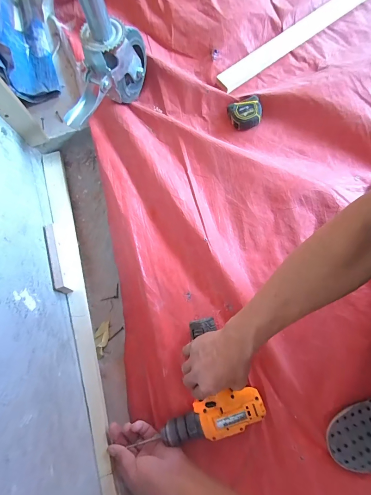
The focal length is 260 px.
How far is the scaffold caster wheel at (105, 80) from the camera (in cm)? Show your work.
Endpoints: (111, 17), (91, 115)
True size: about 22.0 cm
Size in the image = sqrt((111 - 91)^2 + (115 - 17)^2) = 100 px
Depth = focal length * true size / size in the image = 260 * 22.0 / 100 = 57.2 cm
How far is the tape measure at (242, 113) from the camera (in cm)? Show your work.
Endpoints: (229, 118), (261, 106)
True size: about 8.4 cm
Size in the image = sqrt((261 - 229)^2 + (118 - 106)^2) = 34 px
Depth = focal length * true size / size in the image = 260 * 8.4 / 34 = 64.2 cm
